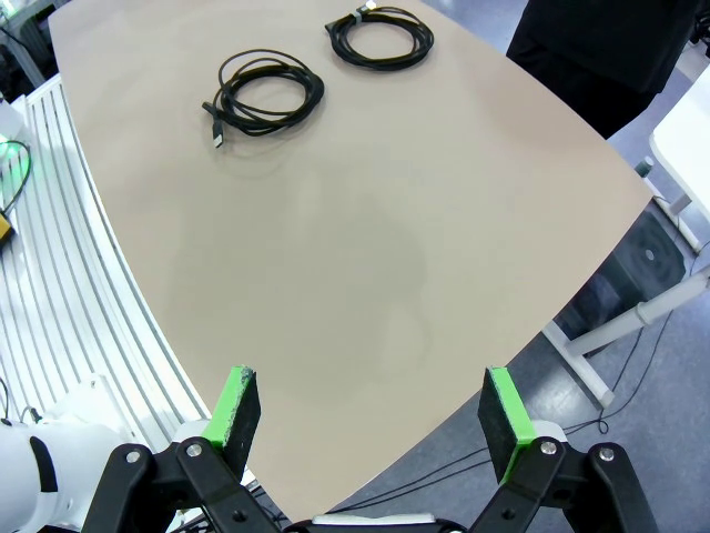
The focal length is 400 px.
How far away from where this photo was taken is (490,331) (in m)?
0.368

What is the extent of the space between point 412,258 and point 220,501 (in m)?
0.339

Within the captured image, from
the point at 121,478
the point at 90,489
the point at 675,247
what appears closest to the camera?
the point at 121,478

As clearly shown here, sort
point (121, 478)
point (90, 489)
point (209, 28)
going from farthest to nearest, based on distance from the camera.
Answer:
point (209, 28) > point (90, 489) > point (121, 478)

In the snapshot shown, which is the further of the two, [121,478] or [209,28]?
[209,28]

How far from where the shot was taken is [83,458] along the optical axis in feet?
1.136

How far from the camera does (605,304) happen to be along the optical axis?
1048 millimetres

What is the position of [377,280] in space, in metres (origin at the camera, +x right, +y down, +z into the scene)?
(0.020, 0.005, 0.385)

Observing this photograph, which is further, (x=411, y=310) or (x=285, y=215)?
(x=285, y=215)

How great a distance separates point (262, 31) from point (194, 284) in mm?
422

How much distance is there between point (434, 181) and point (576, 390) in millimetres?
1136

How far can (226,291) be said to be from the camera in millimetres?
377

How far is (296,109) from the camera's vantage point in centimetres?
44.2

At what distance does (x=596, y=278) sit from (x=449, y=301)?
89.7cm

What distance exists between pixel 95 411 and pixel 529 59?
103.7cm

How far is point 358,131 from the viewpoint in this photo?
17.88 inches

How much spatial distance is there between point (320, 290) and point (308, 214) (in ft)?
0.276

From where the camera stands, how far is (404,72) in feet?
1.633

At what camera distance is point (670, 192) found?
4.908 feet

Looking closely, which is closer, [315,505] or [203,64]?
[315,505]

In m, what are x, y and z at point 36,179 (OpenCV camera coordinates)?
(-0.654, -0.196, 0.608)

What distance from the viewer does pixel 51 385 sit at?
465 millimetres

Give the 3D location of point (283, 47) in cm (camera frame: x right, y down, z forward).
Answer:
(-10.9, -33.8, 51.8)
